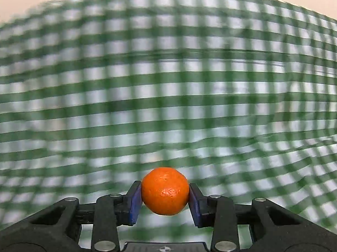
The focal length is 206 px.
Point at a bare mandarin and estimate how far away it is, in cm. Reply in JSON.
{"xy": [165, 191], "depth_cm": 12.5}
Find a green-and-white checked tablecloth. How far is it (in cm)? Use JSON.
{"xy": [167, 79], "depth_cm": 48.3}
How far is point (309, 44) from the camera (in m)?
0.466
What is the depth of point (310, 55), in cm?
47.3
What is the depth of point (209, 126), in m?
0.508
